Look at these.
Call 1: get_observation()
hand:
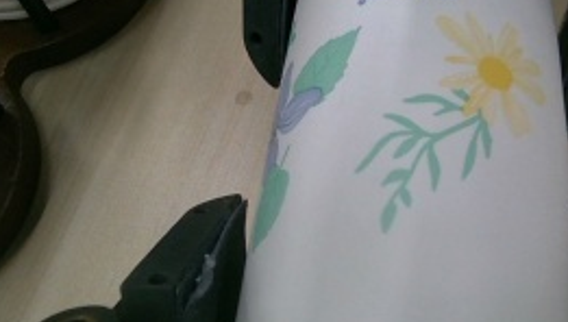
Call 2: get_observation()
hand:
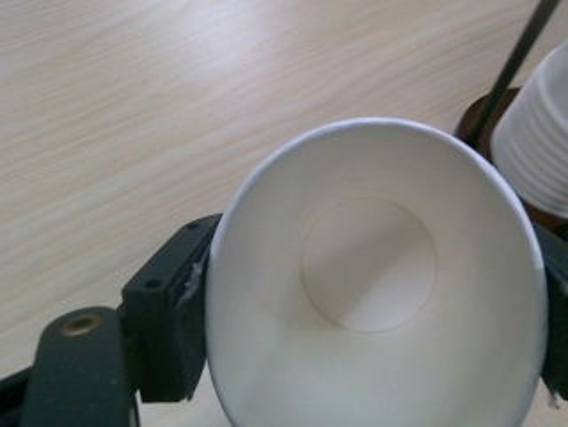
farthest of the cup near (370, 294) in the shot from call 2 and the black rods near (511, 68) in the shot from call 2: black rods
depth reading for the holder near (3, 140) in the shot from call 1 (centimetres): 16.5
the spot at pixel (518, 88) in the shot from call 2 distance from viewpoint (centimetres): 22.7
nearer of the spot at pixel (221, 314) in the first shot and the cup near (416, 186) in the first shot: cup near (416, 186) in the first shot
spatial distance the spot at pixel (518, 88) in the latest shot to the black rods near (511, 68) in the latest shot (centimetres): 9.1
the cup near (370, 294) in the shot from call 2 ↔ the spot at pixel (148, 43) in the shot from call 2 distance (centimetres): 22.6
